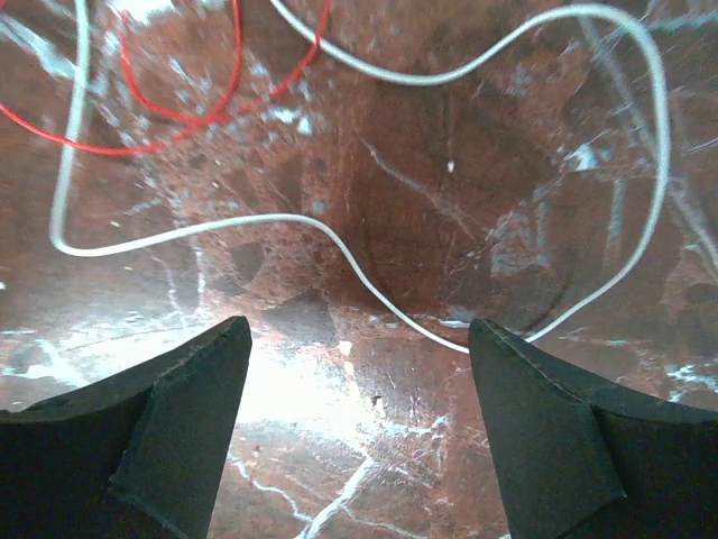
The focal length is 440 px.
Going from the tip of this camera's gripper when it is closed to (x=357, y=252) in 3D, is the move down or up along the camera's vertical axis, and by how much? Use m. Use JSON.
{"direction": "up", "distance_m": 0.026}

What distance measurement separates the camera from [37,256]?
0.17 meters

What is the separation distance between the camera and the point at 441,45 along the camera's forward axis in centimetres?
15.7

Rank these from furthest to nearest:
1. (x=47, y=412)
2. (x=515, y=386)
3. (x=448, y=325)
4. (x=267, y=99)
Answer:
1. (x=448, y=325)
2. (x=267, y=99)
3. (x=515, y=386)
4. (x=47, y=412)

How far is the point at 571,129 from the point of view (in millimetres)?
165

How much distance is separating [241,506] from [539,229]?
0.575ft

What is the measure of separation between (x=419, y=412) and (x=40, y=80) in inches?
7.57

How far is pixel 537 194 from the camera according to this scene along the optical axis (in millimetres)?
170

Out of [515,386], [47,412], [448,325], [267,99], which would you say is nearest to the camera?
[47,412]

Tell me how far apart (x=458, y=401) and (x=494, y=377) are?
7.3 centimetres

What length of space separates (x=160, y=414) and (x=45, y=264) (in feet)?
0.41

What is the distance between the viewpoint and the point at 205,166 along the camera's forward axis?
0.16 meters

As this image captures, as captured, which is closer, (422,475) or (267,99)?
(267,99)

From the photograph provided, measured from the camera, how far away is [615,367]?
0.19 metres

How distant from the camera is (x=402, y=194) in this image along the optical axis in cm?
16.8

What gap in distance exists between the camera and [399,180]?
0.17m

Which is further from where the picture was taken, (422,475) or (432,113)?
(422,475)

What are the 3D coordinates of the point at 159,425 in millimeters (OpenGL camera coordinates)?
(-39, -29, -84)

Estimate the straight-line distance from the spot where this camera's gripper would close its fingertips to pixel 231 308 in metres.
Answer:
0.05

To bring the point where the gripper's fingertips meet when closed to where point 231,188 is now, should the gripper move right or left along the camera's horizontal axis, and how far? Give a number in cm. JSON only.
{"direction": "left", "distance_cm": 4.4}

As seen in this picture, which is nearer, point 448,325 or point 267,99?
point 267,99

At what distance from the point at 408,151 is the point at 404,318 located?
0.07 meters

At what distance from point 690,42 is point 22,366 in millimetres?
287

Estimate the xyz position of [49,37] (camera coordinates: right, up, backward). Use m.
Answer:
(-0.109, 0.082, -0.153)

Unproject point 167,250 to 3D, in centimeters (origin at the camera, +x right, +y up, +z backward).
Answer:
(-7.5, 0.8, -17.0)

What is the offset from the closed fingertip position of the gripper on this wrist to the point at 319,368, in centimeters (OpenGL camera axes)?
(-1.2, -2.2, -3.4)

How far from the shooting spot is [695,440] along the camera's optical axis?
48 millimetres
